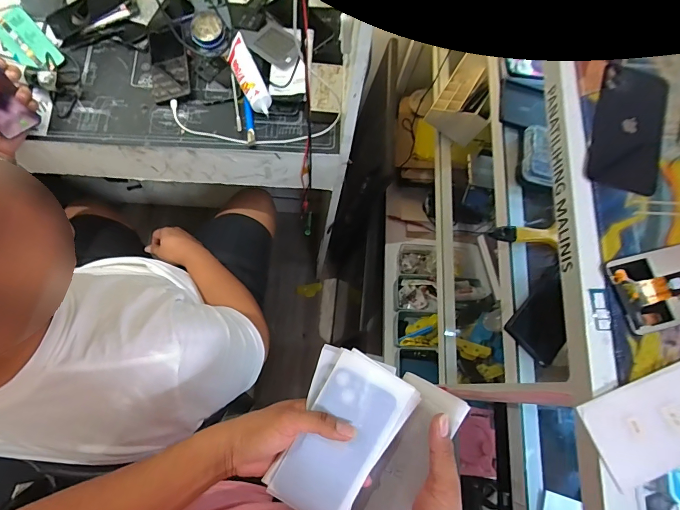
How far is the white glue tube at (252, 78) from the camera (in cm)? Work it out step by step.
Endpoints: (231, 41), (268, 115)
True size ≈ 15.0 cm
Size in pixels = √((268 − 231)² + (115 − 41)²) = 83 px
Focal length ≈ 370 px
Depth = focal length × true size ÷ size in pixels = 370 × 15.0 ÷ 83 = 66.9 cm
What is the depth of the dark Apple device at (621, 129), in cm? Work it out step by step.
Endpoints: (636, 67), (618, 190)
True size ≈ 12.2 cm
Size in pixels = √((636 − 618)² + (190 − 67)²) = 124 px
Depth = focal length × true size ÷ size in pixels = 370 × 12.2 ÷ 124 = 36.4 cm
